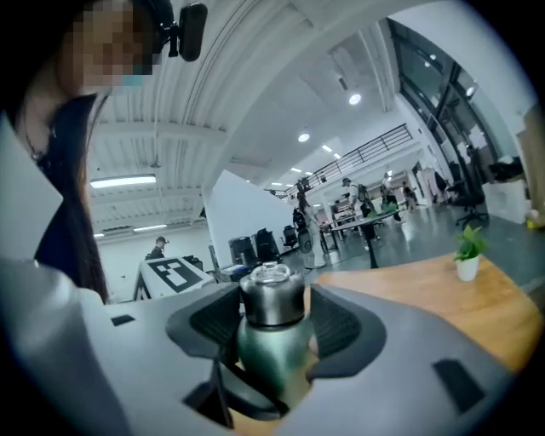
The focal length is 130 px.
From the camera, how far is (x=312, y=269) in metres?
2.493

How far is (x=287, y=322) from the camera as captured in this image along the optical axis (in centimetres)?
7.5

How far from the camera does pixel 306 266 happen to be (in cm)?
273.3

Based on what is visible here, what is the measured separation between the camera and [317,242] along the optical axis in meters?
2.525

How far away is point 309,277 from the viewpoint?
7.133 ft

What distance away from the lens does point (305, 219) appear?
2.525 m

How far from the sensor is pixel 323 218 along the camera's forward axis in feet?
16.605

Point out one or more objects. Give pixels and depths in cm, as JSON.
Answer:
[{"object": "steel lid", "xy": [273, 298], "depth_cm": 7.6}]
